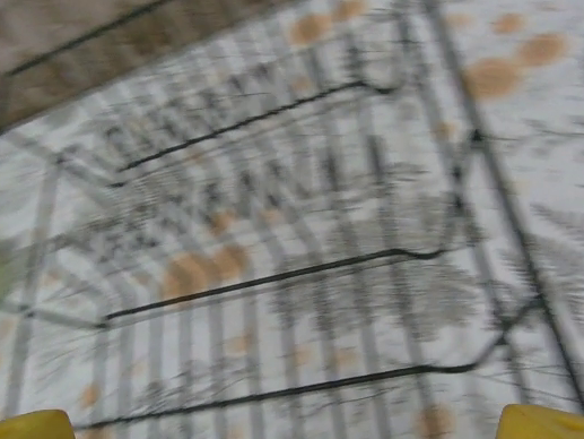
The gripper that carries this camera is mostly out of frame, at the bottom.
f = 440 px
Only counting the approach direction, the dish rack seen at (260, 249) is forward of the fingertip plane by 24.9 cm.
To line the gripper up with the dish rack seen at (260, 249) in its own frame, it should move 1.5 cm left and 6.8 cm down.
